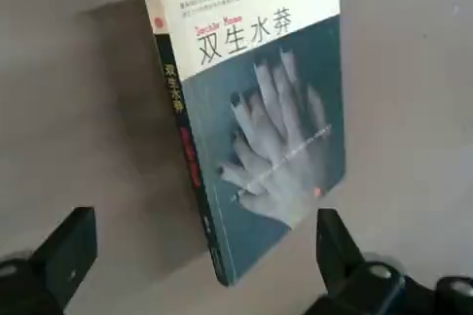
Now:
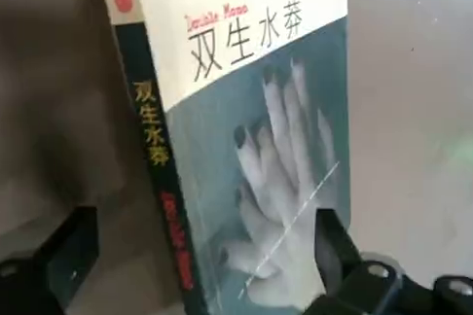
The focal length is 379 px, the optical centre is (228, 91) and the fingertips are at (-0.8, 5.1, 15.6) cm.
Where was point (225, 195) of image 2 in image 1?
[222, 133]
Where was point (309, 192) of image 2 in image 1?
[298, 144]
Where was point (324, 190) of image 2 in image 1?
[314, 144]
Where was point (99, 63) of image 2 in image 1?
[151, 51]
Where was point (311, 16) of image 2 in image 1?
[302, 18]
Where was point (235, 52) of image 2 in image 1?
[231, 46]
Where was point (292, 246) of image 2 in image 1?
[280, 179]
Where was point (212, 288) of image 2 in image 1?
[212, 188]
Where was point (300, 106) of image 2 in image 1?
[289, 82]
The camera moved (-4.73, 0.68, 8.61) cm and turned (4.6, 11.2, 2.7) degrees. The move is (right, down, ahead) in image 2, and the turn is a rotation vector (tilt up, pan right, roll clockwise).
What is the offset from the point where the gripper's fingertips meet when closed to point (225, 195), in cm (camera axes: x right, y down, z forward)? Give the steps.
Same point in image 1: (222, 133)
Lens distortion: small
Without the rotation = (222, 133) rotated by (-4.6, -11.2, -2.7) degrees = (149, 168)
Parallax in x = 149 - 225 = -76 px
Pixels from centre = 149 - 228 = -79 px
Depth = (focal length · move right - pixels from centre · move ahead) / parallax = (379 · (-4.73) - (-79) · 8.61) / (-76) = (-1792.67 - (-680.19)) / (-76) = -1112.48 / (-76) = 14.6 cm
Right of the camera = (x - centre x) · depth / focal length = (225 - 228) · 14.6 / 379 = -0.1 cm
Down from the camera = (y - centre y) · depth / focal length = (195 - 91) · 14.6 / 379 = 4.0 cm
From the fingertips = (right, down, depth) - fingertips = (-0.1, 4.0, 14.6) - (-0.8, 5.1, 15.6) = (0.7, -1.1, -1.0) cm
Between the fingers? maybe
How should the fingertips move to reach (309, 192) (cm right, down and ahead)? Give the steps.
Same point in image 1: (298, 144)
Lens distortion: small
Without the rotation = (298, 144) rotated by (-4.6, -11.2, -2.7) degrees = (227, 173)
Parallax in x = 227 - 309 = -82 px
Pixels from centre = 227 - 228 = -1 px
Depth = (focal length · move right - pixels from centre · move ahead) / parallax = (379 · (-4.73) - (-1) · 8.61) / (-82) = (-1792.67 - (-8.61)) / (-82) = -1784.06 / (-82) = 21.8 cm
Right of the camera = (x - centre x) · depth / focal length = (309 - 228) · 21.8 / 379 = 4.7 cm
Down from the camera = (y - centre y) · depth / focal length = (192 - 91) · 21.8 / 379 = 5.8 cm
From the fingertips = (right, down, depth) - fingertips = (4.7, 5.8, 21.8) - (-0.8, 5.1, 15.6) = (5.5, 0.7, 6.2) cm
Between the fingers? no
